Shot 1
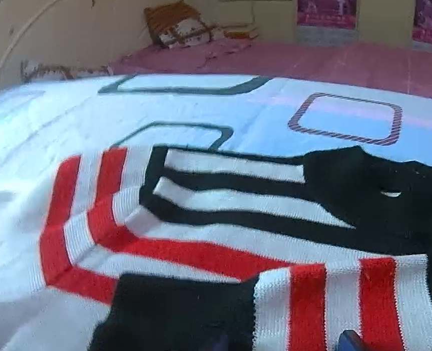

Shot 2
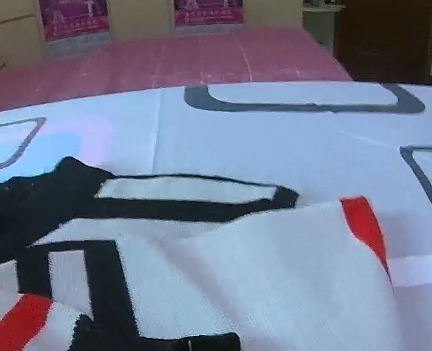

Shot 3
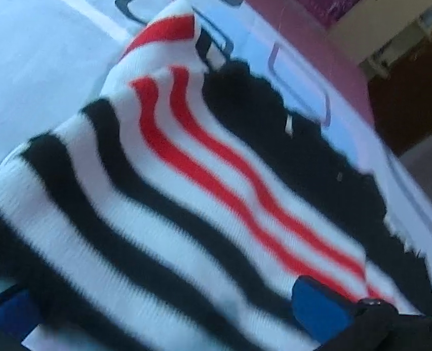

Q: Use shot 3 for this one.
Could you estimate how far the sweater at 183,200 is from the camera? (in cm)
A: 18.2 centimeters
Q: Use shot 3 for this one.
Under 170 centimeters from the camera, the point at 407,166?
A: No
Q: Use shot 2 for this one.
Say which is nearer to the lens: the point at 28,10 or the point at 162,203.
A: The point at 162,203
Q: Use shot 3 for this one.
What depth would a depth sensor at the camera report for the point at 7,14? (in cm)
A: 18.8 centimeters
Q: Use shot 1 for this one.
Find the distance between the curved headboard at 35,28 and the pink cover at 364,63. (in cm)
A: 127.0 centimeters
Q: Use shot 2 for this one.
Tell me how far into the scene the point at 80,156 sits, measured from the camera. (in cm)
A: 33.5 centimeters
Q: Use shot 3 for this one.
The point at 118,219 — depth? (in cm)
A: 15.3 centimeters
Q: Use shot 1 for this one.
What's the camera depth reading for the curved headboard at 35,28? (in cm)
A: 121.2 centimeters
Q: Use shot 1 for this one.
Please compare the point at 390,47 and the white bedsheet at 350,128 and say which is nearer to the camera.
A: The white bedsheet at 350,128
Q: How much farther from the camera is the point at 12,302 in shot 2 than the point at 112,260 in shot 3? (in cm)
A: 3.5 centimeters
